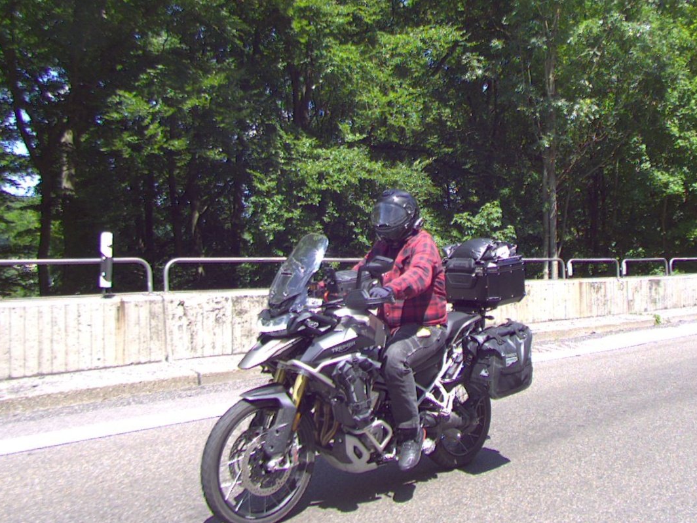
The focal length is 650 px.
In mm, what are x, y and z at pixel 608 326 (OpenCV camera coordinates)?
(4622, 1095, 11508)

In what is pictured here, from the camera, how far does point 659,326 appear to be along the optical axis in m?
12.0

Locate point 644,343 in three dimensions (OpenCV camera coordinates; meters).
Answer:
(4.52, 1.20, 9.90)

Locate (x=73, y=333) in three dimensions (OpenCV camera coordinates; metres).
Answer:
(-2.76, 0.69, 6.60)

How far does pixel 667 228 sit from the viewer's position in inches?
944

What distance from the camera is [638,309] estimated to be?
13.3 metres

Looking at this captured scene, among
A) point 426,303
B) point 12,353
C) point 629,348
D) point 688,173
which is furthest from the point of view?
point 688,173

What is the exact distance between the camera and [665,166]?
2184 centimetres

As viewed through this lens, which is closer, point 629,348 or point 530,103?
point 629,348

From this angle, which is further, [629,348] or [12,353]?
[629,348]

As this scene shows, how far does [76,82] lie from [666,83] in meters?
16.8

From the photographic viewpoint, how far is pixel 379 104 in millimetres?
16898

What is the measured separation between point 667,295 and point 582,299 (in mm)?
3372

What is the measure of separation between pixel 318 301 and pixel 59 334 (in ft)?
13.1

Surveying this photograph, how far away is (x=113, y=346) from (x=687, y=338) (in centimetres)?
870

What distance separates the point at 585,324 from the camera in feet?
36.3

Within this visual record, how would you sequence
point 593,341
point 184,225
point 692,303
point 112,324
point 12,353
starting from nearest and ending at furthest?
point 12,353 < point 112,324 < point 593,341 < point 692,303 < point 184,225

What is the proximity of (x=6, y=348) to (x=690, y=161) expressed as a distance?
21891 mm

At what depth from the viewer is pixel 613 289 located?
42.8 ft

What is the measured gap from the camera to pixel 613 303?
42.7 feet

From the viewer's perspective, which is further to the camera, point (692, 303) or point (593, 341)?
point (692, 303)

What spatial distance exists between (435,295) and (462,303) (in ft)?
0.60

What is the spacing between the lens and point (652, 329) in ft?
37.7
